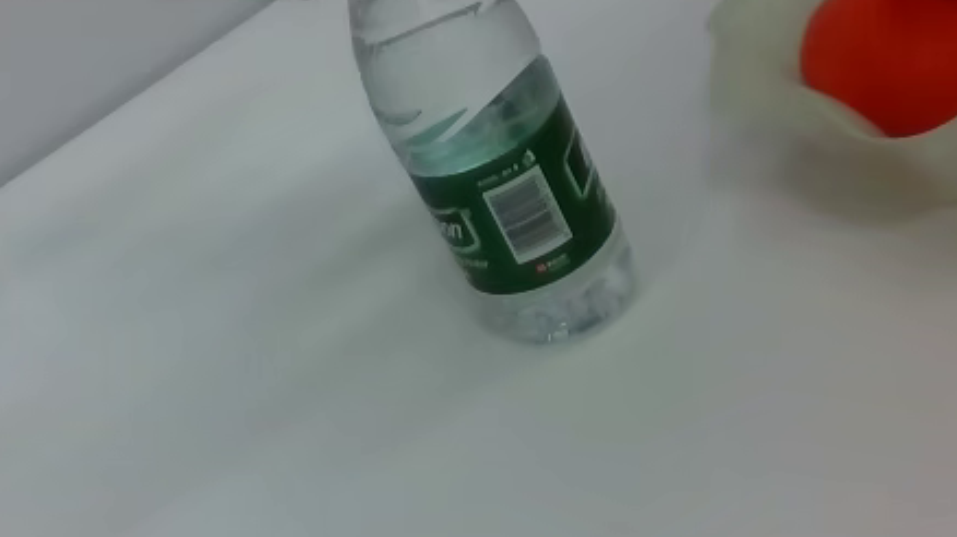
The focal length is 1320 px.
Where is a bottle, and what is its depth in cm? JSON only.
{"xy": [459, 81], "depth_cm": 41.6}
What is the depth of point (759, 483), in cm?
38.2
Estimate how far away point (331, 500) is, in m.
0.465
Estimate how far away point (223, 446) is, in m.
0.524
